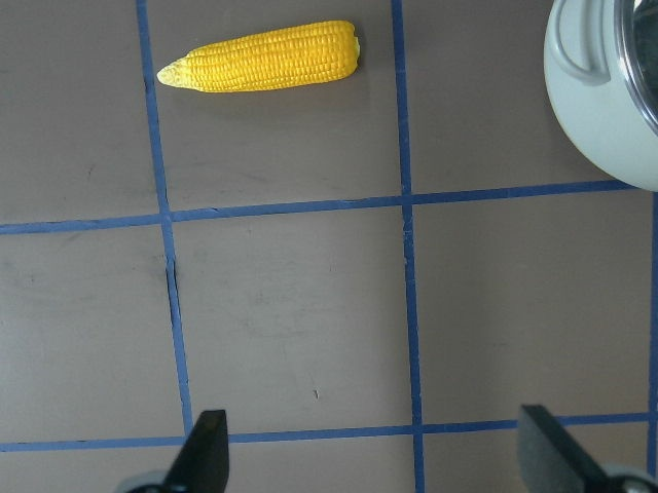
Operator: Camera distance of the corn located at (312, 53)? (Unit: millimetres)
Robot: 406
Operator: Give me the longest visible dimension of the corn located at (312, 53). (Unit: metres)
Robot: 0.182
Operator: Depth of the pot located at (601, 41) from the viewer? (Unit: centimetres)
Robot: 32.8
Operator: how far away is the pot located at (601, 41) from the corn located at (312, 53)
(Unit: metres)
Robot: 0.220
